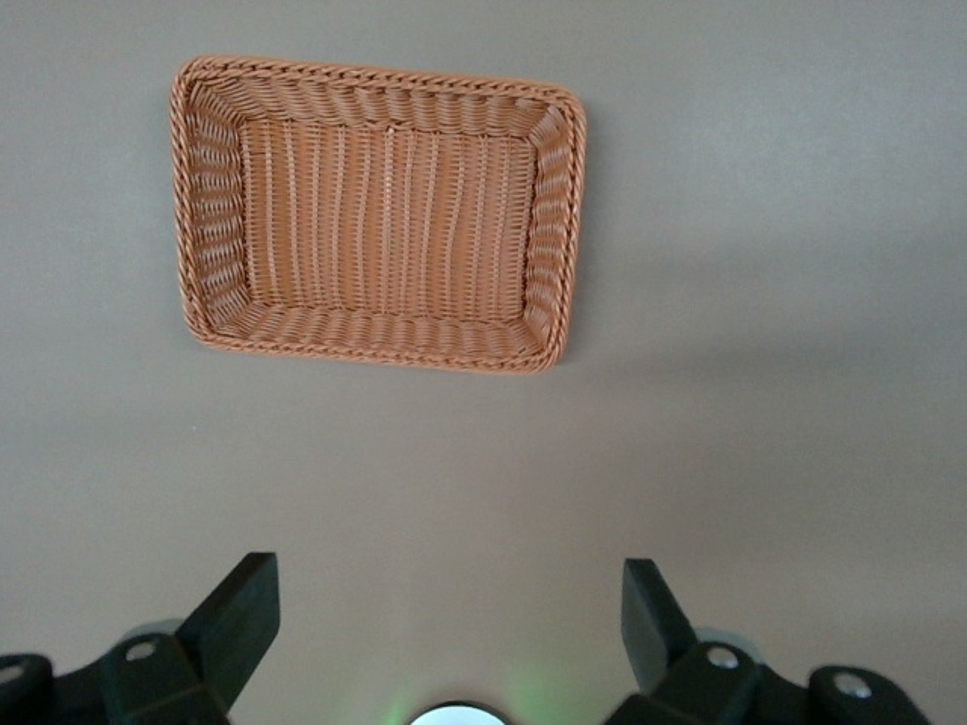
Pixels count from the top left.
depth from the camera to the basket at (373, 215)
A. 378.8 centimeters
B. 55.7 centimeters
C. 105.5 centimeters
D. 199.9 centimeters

B

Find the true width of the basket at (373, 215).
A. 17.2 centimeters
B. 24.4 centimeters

B

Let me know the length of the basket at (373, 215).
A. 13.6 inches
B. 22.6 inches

A

